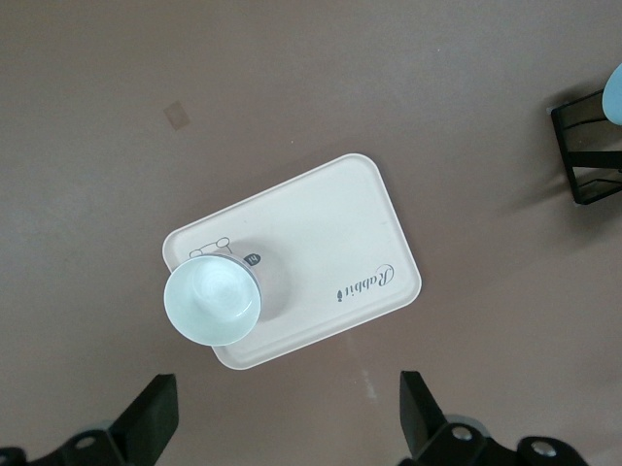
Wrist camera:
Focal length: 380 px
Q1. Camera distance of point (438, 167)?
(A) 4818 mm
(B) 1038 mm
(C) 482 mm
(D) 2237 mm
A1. (C)

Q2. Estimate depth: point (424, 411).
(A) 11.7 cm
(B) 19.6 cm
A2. (A)

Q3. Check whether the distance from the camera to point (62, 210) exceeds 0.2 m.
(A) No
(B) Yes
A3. (B)

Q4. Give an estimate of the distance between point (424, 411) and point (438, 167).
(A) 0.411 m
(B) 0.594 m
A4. (A)

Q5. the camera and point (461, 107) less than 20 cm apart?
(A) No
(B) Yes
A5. (A)

